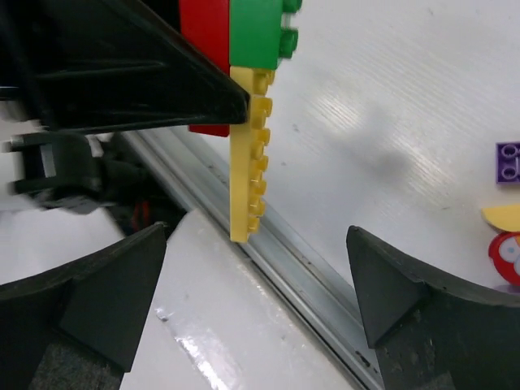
**Question:** Suppose the red disc at <508, 256> were carried across to the other side of the gripper. Would the gripper then be to the left of it, as the camera sees it? Format: JSON
**Answer:** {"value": "no"}

**Question:** A laser rangefinder at the camera fires one pulse that strikes both the yellow bar at <248, 154> and the red disc at <508, 256>. Does the reflection off the yellow bar at <248, 154> come back earlier? Format: JSON
**Answer:** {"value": "yes"}

**Question:** If the photo were rotated 180 degrees, which side of the yellow bar at <248, 154> would the red disc at <508, 256> be on, right or left? Format: JSON
**Answer:** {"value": "left"}

**Question:** Would the yellow bar at <248, 154> lead if the yellow bar at <248, 154> and the red disc at <508, 256> got reeled in toward the camera together? Format: JSON
**Answer:** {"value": "yes"}

**Question:** If you slide a card upward over the picture from the bottom, which of the red disc at <508, 256> or the yellow bar at <248, 154> disappears later? Format: JSON
**Answer:** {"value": "the yellow bar"}

